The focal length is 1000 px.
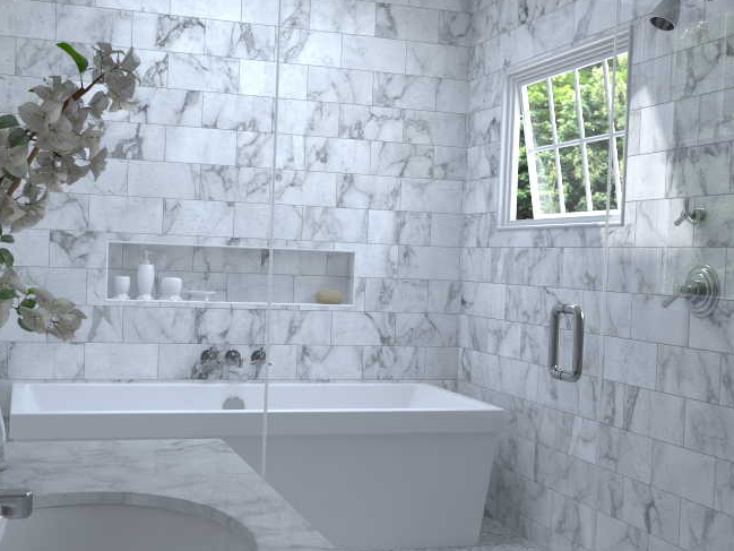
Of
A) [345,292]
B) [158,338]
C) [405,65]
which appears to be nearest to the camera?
[158,338]

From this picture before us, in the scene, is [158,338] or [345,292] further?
[345,292]

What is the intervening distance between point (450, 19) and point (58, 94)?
6.03 metres

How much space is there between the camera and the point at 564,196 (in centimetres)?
641

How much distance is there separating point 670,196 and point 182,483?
4.68 metres

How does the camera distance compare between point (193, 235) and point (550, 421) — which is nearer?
point (550, 421)

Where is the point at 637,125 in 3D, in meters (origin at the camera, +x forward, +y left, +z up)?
(6.07, -1.61, 0.90)

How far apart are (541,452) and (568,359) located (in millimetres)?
540

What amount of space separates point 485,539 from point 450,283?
1.75 m

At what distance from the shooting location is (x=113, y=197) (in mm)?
6327

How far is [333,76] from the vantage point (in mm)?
6886

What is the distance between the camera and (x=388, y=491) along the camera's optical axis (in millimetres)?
5223

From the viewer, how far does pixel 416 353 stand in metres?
6.30

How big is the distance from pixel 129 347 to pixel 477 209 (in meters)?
2.42

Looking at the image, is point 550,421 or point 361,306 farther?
point 361,306

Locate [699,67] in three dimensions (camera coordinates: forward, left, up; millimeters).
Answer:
(6079, -1979, 1239)

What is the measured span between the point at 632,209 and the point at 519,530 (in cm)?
193

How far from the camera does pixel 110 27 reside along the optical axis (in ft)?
22.2

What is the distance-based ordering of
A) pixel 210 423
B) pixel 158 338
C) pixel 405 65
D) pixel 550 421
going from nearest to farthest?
pixel 210 423 < pixel 550 421 < pixel 158 338 < pixel 405 65

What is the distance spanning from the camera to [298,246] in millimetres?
6349

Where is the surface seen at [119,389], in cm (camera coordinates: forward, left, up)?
(585, 146, -67)

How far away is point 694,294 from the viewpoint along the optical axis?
539cm

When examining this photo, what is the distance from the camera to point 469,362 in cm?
628
